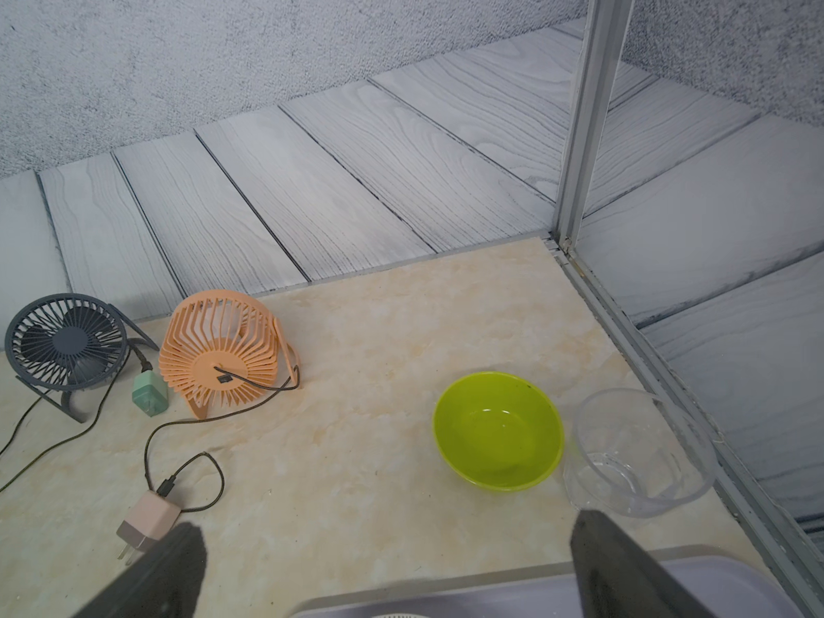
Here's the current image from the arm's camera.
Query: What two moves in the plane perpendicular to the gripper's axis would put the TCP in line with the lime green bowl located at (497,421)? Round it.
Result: The in-plane displacement from the gripper axis to the lime green bowl located at (497,421) amounts to 13 cm right and 15 cm down.
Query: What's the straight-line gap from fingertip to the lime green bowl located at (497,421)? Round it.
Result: The fingertips are 29 cm from the lime green bowl.
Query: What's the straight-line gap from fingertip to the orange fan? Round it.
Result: The fingertips are 32 cm from the orange fan.
